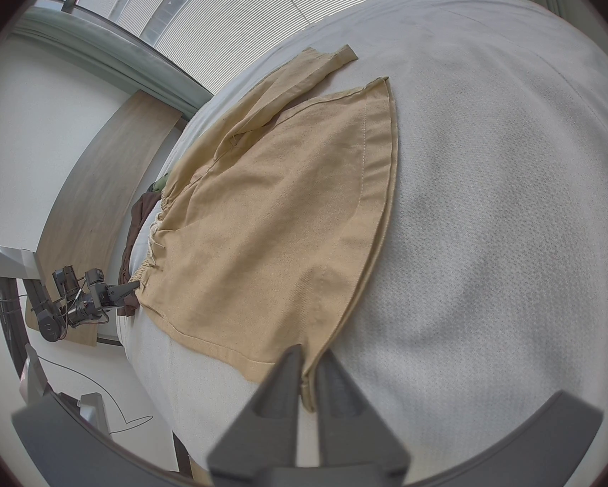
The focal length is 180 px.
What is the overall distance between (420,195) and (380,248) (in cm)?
3.7

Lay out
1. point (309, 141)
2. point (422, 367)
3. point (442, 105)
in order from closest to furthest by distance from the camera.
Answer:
point (422, 367)
point (442, 105)
point (309, 141)

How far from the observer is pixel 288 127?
0.177m

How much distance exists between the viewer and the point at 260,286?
0.131 metres

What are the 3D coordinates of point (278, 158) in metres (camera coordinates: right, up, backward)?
(-0.025, 0.083, -0.171)

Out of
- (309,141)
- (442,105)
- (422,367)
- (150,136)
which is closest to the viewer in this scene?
(422,367)

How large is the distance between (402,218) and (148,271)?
39.8cm

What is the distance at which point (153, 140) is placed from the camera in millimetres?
858

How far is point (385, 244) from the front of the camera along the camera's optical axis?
0.304 feet

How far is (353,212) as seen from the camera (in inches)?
4.41

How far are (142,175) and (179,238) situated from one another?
0.977 m

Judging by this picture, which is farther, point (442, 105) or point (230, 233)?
point (230, 233)

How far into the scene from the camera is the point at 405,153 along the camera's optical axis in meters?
0.100

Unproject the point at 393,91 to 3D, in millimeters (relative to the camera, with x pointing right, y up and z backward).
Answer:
(75, 130, -120)

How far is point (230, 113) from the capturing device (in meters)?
0.291

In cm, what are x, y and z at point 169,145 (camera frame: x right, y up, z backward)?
(-88.4, 65.0, -97.2)

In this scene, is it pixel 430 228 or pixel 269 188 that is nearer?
pixel 430 228

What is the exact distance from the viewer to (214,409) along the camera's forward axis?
123 millimetres

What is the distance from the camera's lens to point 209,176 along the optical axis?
24.2 cm

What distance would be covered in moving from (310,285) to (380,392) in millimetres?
68

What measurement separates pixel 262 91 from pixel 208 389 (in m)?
0.443

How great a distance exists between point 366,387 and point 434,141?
14.3 cm

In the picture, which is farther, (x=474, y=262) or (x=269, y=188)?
(x=269, y=188)
